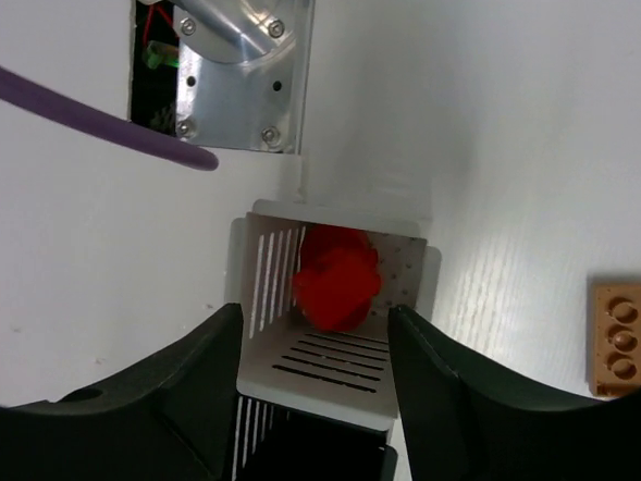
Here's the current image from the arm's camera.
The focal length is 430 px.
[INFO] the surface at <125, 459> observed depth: 5.9 cm
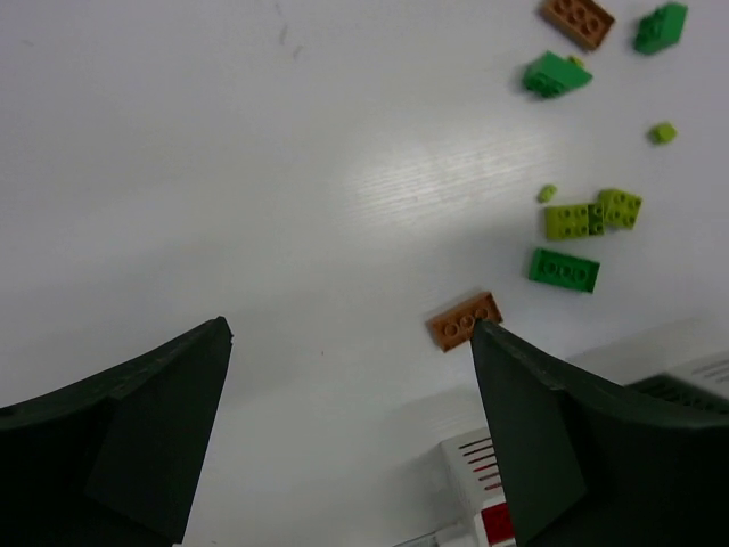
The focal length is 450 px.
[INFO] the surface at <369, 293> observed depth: 40.3 cm
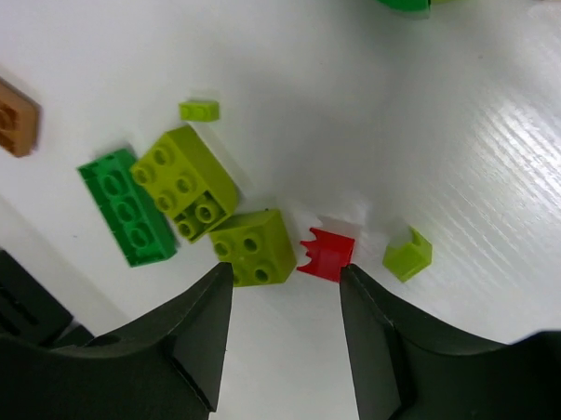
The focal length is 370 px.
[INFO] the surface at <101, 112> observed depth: 19.7 cm
